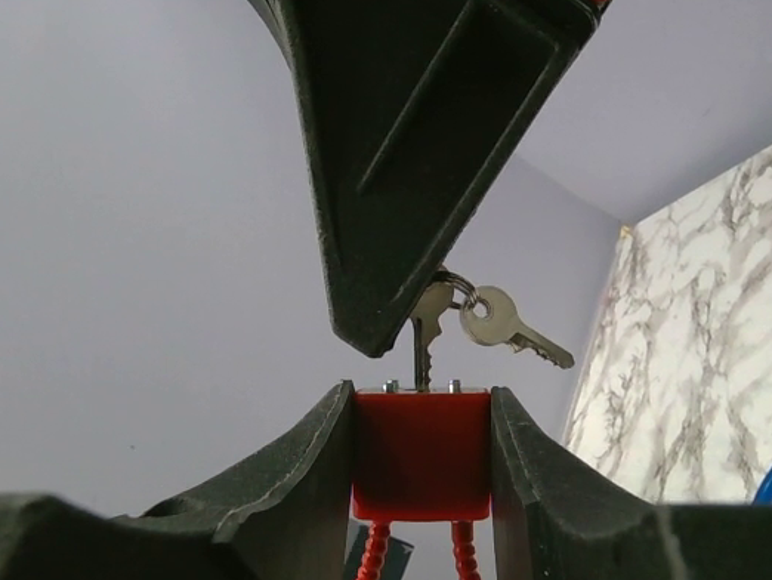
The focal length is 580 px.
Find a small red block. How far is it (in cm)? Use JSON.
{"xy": [422, 443], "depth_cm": 13.7}
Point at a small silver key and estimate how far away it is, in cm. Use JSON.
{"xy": [500, 327], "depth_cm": 14.8}
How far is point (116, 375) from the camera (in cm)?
61.9
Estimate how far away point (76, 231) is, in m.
0.632
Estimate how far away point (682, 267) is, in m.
0.766
